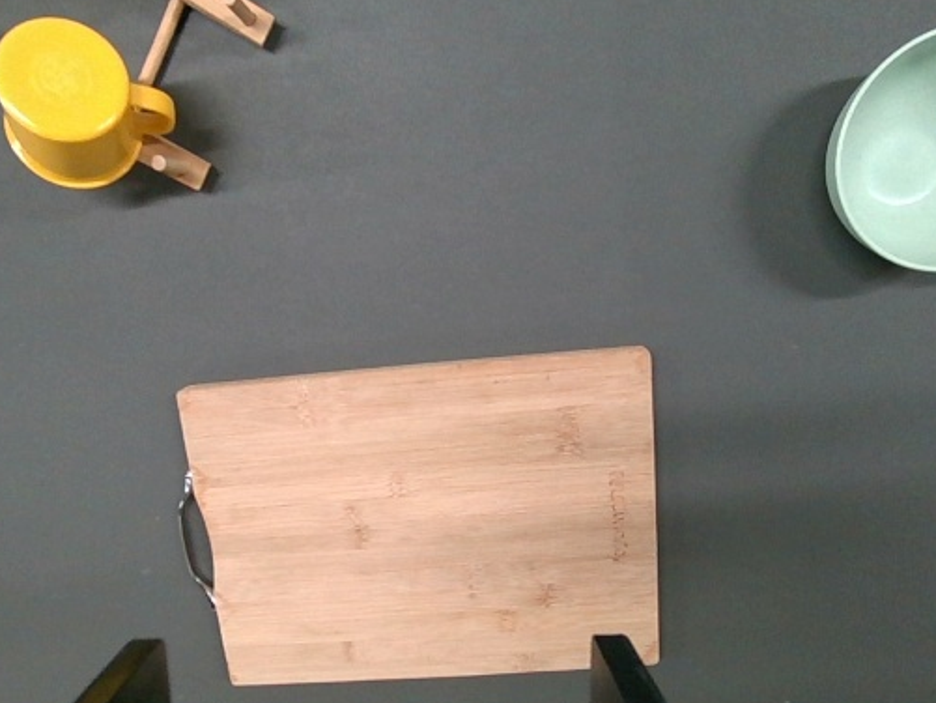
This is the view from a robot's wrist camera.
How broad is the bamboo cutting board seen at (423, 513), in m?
Roughly 0.325 metres.

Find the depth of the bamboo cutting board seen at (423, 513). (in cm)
I'd say 52.4 centimetres.

